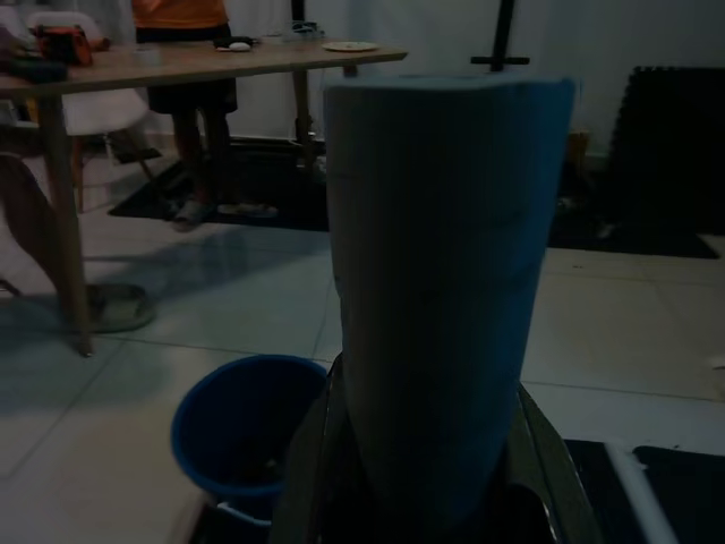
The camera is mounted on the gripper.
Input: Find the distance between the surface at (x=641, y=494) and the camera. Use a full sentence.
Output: Relative to the camera, the surface at (x=641, y=494) sits at a depth of 89.4 centimetres.
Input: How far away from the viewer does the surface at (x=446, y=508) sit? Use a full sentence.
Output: Seen from the camera, the surface at (x=446, y=508) lies at a depth of 6.6 centimetres.
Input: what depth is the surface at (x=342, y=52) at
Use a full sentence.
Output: The photo places the surface at (x=342, y=52) at a depth of 136.8 centimetres.
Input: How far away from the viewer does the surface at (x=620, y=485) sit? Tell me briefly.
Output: The camera depth at the surface at (x=620, y=485) is 91.1 centimetres.
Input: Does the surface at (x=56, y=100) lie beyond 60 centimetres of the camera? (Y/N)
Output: Y
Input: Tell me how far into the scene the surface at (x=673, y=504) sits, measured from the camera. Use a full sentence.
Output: Along the camera's viewing axis, the surface at (x=673, y=504) is 88.1 centimetres out.
